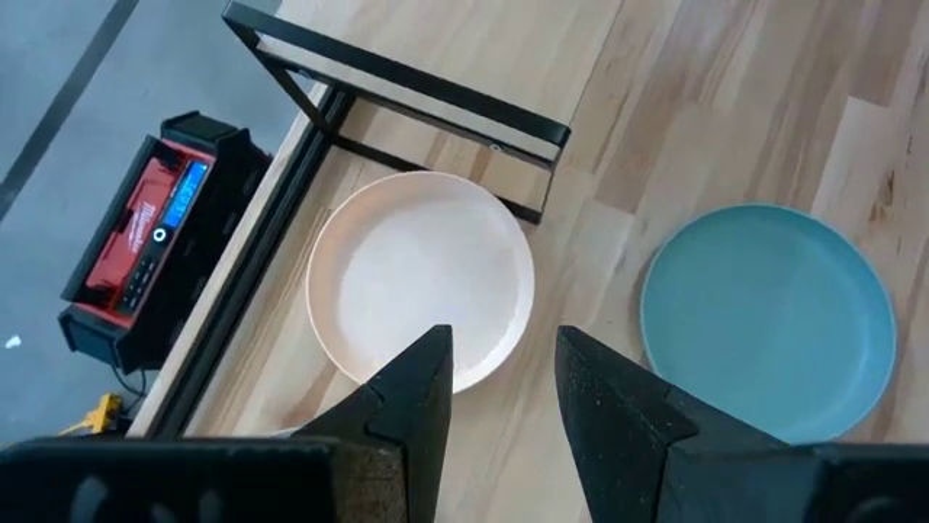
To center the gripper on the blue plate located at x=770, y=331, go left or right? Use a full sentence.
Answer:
The blue plate located at x=770, y=331 is positioned to the gripper's right.
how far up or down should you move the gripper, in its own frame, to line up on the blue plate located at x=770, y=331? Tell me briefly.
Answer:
Move 4.8 in down.
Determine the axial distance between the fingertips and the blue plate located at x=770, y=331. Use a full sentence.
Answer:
The forward distance from the fingertips along the gripper's pointing direction to the blue plate located at x=770, y=331 is 9.3 in.
